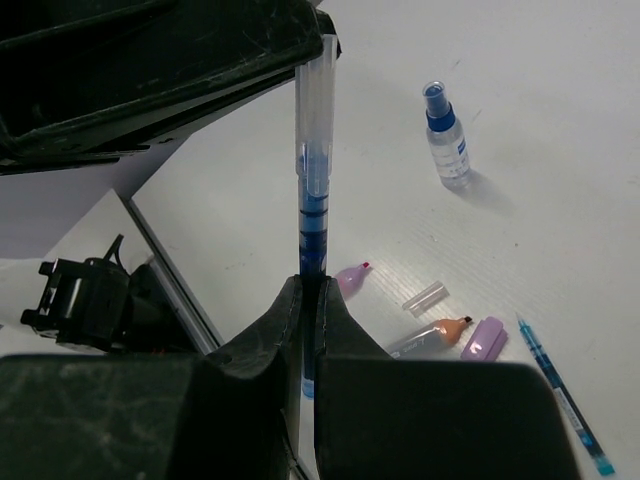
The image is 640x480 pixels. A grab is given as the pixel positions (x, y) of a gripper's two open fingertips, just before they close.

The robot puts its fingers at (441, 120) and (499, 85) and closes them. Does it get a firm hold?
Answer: No

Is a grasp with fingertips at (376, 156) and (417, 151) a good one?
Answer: No

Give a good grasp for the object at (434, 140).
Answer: [[416, 126], [467, 110]]

